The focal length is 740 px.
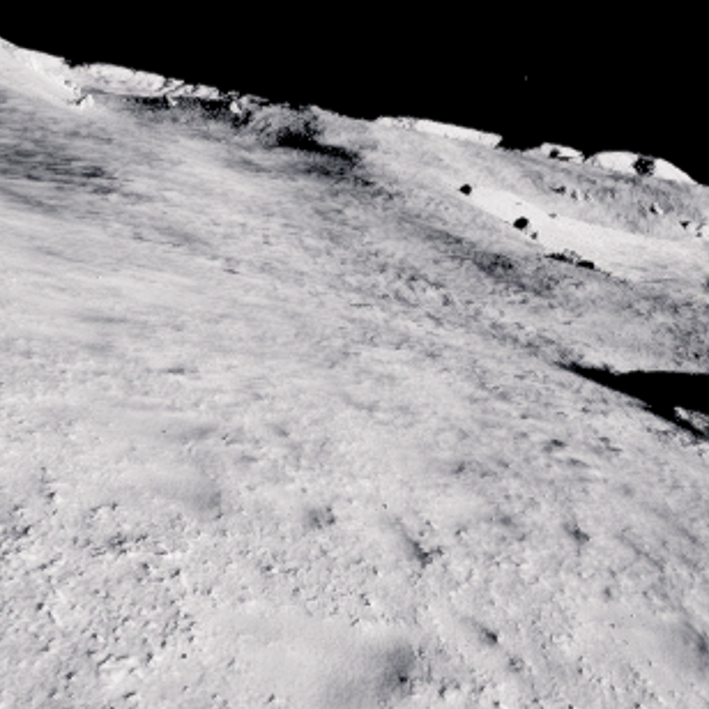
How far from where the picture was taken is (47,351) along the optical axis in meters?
9.08

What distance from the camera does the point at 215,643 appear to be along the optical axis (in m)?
4.69

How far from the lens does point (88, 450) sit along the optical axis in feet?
22.5

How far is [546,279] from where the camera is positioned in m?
71.3

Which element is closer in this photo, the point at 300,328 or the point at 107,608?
the point at 107,608

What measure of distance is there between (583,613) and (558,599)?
28cm

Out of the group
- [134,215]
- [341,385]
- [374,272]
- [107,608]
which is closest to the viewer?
[107,608]

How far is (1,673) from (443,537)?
5.14m

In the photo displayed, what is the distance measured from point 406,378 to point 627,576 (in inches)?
307

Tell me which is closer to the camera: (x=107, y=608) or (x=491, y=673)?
(x=107, y=608)

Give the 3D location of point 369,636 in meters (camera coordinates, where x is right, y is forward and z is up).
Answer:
(0.12, 5.47, -2.20)

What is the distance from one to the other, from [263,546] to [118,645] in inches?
81.0

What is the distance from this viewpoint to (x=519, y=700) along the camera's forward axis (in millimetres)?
5365

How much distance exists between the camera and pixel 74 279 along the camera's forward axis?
44.1 ft

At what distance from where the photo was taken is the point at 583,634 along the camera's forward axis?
6875 millimetres

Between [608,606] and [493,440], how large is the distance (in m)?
5.59

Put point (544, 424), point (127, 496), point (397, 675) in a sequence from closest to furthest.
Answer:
point (397, 675) < point (127, 496) < point (544, 424)

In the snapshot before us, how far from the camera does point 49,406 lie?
7.49 m

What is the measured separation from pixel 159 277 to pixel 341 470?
9.81 m

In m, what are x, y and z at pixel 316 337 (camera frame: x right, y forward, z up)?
(-0.89, 17.00, 0.29)

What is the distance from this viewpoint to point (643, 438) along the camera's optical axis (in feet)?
64.7

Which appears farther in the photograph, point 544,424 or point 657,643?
point 544,424

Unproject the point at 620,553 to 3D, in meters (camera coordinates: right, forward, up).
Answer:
(3.49, 9.60, -2.66)
